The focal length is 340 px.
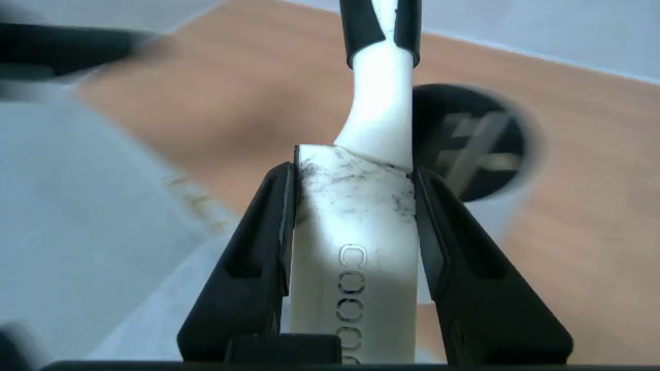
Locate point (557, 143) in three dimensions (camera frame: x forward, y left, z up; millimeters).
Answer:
(540, -371, 67)

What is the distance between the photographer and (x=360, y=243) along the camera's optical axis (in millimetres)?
120

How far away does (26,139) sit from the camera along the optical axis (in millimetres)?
816

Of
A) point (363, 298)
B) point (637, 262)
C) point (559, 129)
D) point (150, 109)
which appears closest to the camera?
point (363, 298)

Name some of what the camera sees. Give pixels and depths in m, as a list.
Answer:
- utensil (355,232): 0.121 m

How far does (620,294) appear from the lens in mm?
385

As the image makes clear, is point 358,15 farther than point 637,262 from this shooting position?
No

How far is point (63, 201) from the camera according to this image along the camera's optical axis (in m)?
0.922

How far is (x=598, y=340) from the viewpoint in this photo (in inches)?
14.08

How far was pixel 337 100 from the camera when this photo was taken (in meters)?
0.699

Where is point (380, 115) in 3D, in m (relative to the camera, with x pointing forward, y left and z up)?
(0.131, -0.020, 0.027)

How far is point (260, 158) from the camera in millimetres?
615

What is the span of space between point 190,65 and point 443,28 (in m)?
0.650

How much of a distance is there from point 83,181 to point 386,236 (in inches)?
43.00

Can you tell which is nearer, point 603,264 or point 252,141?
point 603,264

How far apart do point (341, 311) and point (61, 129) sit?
1.034 meters

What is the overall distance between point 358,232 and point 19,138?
3.363ft

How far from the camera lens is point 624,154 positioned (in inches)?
20.15
